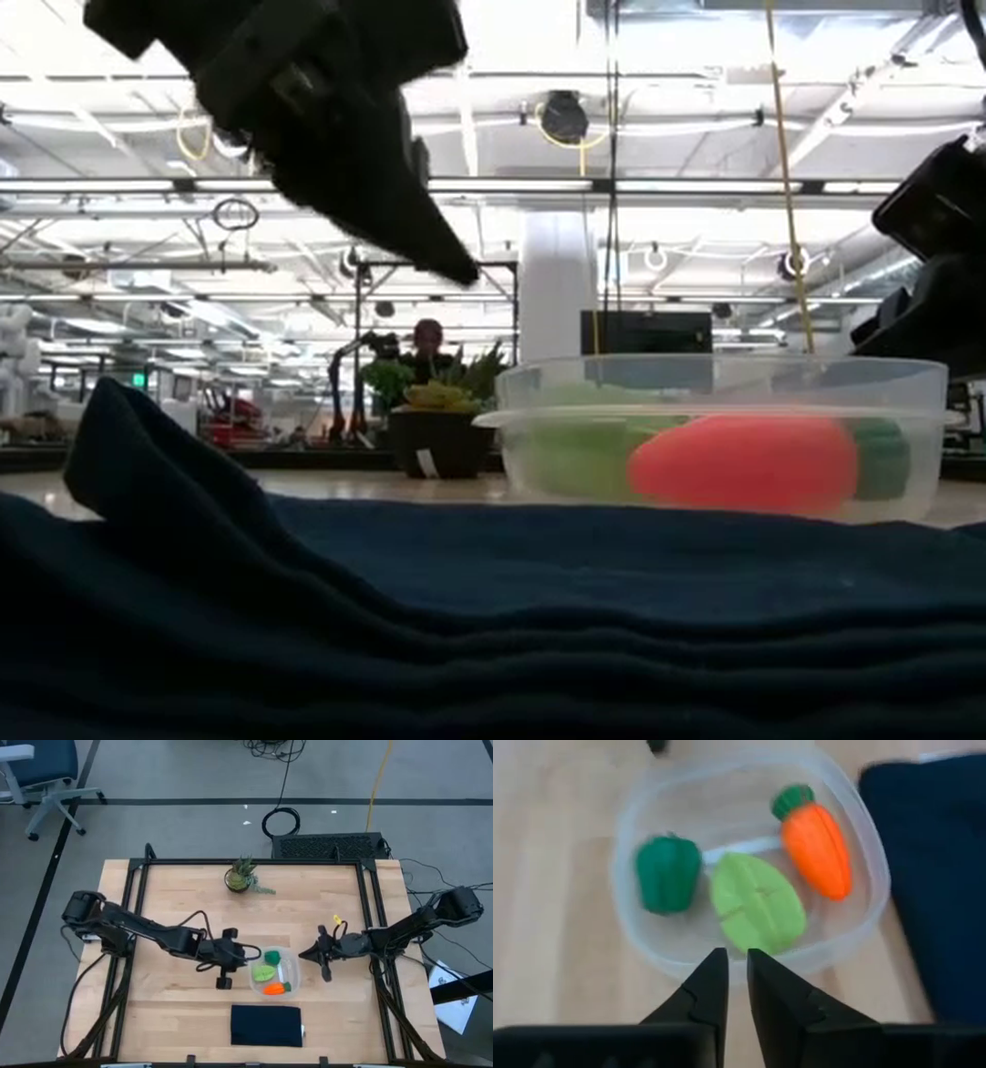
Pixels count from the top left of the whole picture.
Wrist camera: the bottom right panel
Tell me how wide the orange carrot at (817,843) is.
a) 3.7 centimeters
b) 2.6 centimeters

a

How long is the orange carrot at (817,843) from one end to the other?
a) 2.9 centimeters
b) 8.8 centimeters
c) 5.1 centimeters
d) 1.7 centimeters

b

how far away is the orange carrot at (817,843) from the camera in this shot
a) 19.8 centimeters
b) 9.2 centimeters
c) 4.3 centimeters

a

